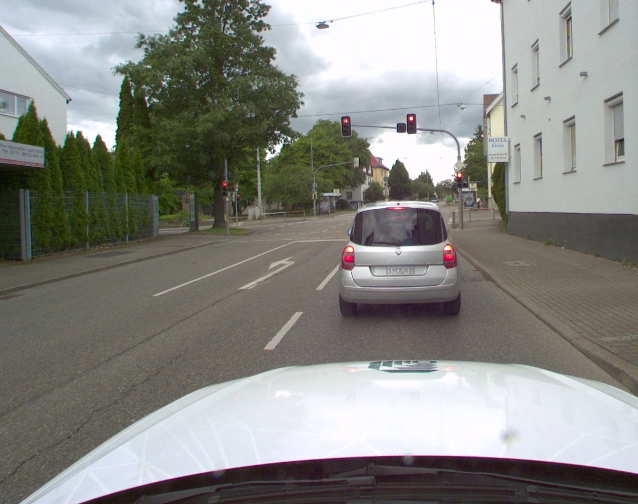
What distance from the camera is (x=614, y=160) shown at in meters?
8.11

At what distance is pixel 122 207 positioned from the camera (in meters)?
19.0

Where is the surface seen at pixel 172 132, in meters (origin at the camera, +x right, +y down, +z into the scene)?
(-7.43, -6.28, 23.33)

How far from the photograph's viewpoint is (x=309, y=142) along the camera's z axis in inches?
2474

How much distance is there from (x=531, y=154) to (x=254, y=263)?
371 inches

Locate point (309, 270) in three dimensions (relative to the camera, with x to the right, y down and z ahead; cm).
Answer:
(-13, 40, 1008)

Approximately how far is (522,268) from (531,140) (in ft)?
21.8

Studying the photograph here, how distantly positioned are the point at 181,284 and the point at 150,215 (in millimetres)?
13373

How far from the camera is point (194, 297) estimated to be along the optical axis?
791 cm

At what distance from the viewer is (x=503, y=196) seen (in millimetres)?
16148

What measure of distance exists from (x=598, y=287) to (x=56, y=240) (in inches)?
627

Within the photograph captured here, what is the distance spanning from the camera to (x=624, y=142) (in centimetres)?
730

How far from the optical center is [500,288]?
6.93m

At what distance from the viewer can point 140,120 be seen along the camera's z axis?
27.2 m

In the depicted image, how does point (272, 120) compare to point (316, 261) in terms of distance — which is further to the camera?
point (272, 120)

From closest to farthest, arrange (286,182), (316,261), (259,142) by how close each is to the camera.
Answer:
(316,261)
(259,142)
(286,182)

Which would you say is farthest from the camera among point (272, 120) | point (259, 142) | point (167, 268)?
point (259, 142)

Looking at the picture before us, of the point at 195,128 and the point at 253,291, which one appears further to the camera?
the point at 195,128

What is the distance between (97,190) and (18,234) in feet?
11.1

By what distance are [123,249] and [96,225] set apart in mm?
1334

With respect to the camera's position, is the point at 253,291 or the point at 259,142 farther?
the point at 259,142

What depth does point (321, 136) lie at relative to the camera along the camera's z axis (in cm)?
6590

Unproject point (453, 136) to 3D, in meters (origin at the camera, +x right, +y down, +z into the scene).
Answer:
(7.10, -5.93, 20.54)
